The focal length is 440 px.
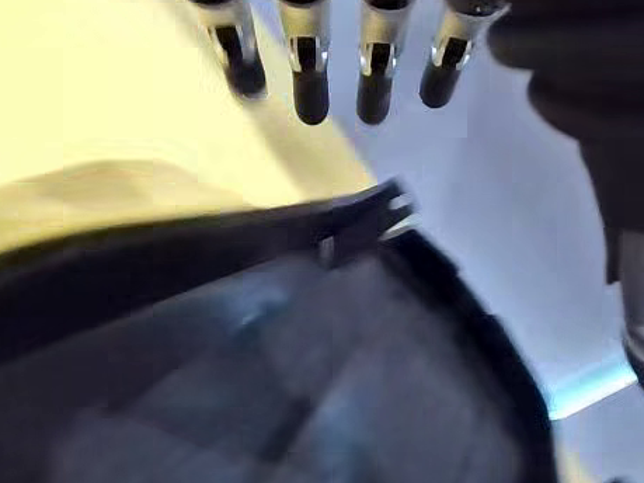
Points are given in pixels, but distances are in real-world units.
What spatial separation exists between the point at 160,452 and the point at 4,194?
0.260 feet

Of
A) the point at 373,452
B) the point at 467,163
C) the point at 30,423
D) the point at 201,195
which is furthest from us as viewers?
the point at 467,163

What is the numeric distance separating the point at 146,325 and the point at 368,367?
6.6 centimetres

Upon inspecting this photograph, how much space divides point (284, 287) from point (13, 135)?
3.26 inches

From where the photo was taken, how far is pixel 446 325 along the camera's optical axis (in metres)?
0.169

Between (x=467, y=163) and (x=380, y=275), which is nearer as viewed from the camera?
(x=380, y=275)

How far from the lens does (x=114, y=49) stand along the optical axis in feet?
0.526

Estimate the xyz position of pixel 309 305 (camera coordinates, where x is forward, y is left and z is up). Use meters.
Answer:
(0.121, 0.003, -0.018)

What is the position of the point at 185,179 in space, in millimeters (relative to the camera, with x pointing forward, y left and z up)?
(160, 49, 23)

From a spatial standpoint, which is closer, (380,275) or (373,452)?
(373,452)

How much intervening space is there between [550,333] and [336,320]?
56.4cm

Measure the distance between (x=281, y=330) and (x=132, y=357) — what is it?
3.6 centimetres

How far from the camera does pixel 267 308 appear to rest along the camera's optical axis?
0.347 feet

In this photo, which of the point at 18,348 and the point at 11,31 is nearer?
the point at 18,348

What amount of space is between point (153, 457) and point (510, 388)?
0.433 ft

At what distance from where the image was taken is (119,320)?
81 mm

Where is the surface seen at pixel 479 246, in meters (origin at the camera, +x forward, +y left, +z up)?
(0.601, -0.220, -0.006)

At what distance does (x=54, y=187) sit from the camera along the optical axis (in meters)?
0.121

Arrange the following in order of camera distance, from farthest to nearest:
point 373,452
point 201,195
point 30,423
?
point 201,195 > point 373,452 > point 30,423

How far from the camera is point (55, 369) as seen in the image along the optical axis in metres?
0.072

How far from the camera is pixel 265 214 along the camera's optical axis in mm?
98

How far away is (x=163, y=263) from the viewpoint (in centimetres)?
8.3

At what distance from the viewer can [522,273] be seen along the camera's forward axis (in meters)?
0.588
